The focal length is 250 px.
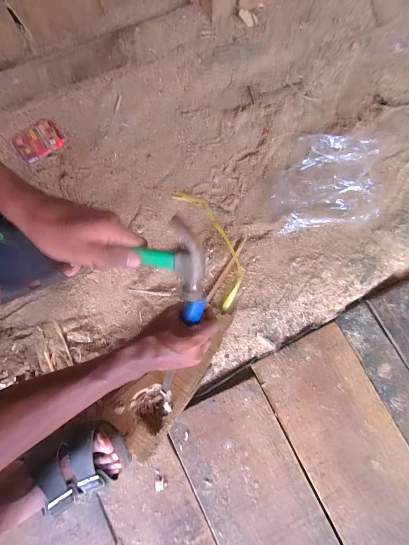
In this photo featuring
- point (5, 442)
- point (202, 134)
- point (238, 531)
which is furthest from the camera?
point (202, 134)

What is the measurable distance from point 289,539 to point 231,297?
421mm

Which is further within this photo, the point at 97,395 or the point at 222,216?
the point at 222,216

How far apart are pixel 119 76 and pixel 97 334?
57.6 cm

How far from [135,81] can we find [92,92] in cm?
10.3

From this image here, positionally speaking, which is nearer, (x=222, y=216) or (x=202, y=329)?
(x=202, y=329)

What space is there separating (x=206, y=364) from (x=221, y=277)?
6.70 inches

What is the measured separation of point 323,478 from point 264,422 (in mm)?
136

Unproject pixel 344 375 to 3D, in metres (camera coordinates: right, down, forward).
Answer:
(0.263, 0.195, 0.474)

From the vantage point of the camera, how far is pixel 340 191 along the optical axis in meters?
0.540

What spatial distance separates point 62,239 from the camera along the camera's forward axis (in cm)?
25.2

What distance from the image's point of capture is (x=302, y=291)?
0.495 metres

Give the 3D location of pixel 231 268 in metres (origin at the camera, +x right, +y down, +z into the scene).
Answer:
(0.055, -0.008, 0.517)

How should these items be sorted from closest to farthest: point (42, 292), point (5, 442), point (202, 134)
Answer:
point (5, 442) → point (42, 292) → point (202, 134)

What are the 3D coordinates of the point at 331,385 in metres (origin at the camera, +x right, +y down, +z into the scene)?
(0.237, 0.211, 0.470)

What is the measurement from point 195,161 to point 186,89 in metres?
0.187

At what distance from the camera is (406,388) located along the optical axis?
474mm

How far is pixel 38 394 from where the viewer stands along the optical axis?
0.934 feet

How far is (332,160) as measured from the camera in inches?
21.65

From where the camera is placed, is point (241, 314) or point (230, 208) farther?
point (230, 208)

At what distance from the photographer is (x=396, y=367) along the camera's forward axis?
1.567ft

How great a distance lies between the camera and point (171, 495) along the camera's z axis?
443mm

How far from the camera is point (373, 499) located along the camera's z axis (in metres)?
0.436
